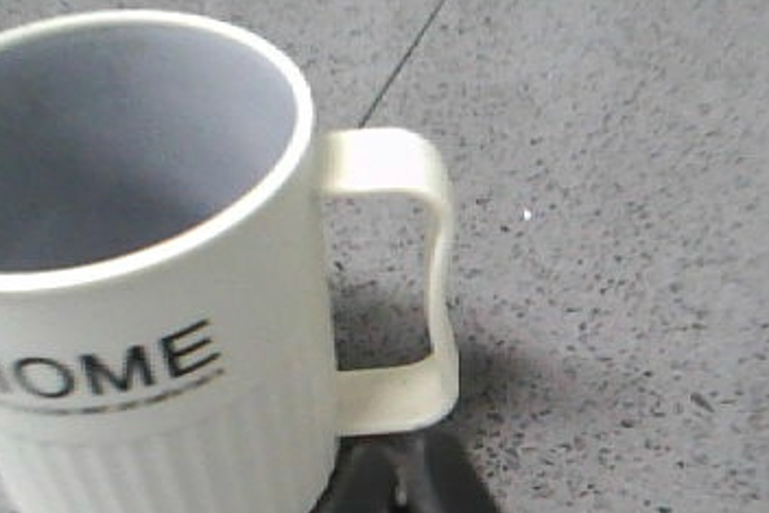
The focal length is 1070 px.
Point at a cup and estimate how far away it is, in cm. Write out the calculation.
Pixel: (79, 201)
Opposite edges: (37, 25), (324, 487)
Apparent size = √((324 − 37)² + (487 − 25)²) = 544 px
Real size ≈ 11.4 cm
Depth = focal length × real size / apparent size = 1070 × 11.4 / 544 = 22.4 cm
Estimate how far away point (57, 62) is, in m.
0.212
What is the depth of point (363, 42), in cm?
38.9
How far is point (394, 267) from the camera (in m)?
0.300
